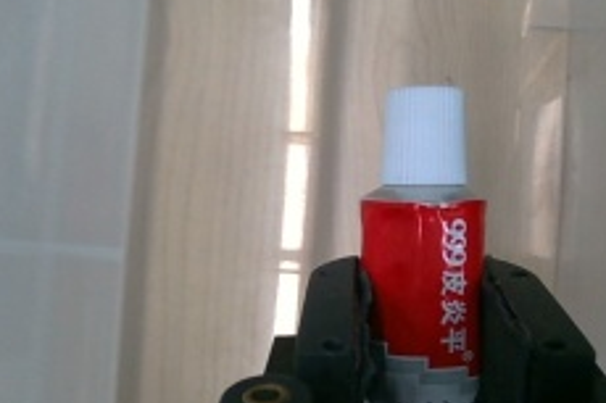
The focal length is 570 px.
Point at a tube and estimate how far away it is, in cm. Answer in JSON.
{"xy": [422, 214], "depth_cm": 9.4}
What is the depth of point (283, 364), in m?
0.088
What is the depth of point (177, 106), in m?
0.227
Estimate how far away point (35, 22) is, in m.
0.230
